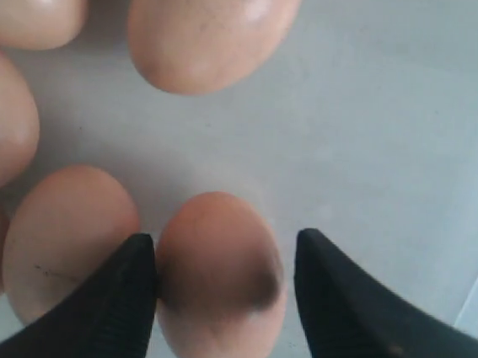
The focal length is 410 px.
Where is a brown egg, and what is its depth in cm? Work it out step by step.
Position in the image: (219, 268)
Edges: (160, 280), (282, 277)
Apparent span = √((282 - 160)² + (280 - 277)²) = 122 px
Physical span ≈ 3.5 cm
Depth = focal length · physical span / apparent span = 410 · 3.5 / 122 = 11.8 cm
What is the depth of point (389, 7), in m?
0.146
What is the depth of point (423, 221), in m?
0.160
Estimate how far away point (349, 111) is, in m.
0.153
